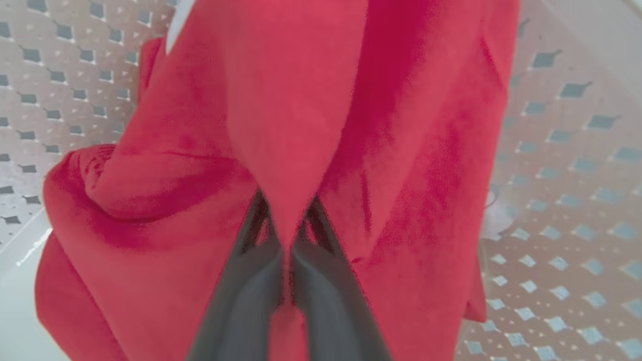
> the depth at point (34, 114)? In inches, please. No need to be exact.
5
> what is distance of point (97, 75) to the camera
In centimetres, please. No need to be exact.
15
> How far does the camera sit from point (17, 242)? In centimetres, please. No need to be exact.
19
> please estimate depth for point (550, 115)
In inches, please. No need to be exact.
5
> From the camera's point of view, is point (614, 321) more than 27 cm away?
no
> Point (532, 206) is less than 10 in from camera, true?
yes
